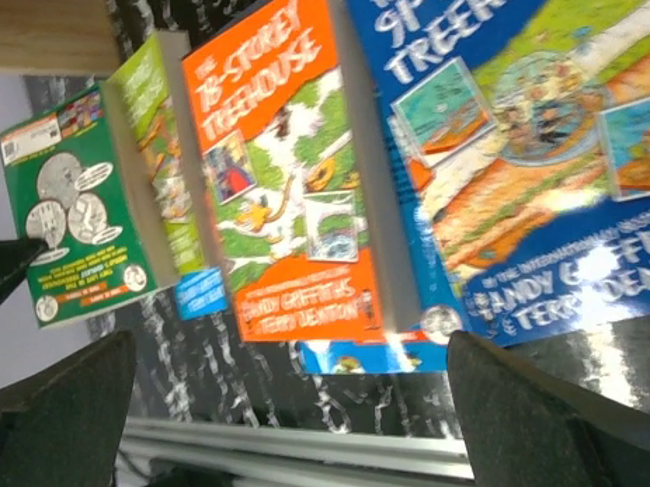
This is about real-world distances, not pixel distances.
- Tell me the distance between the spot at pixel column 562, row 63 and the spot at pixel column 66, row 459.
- 23.6 cm
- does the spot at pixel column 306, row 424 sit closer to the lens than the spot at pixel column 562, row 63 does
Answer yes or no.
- No
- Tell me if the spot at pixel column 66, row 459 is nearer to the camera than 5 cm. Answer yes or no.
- No
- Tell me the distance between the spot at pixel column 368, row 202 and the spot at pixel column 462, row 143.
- 5.5 cm
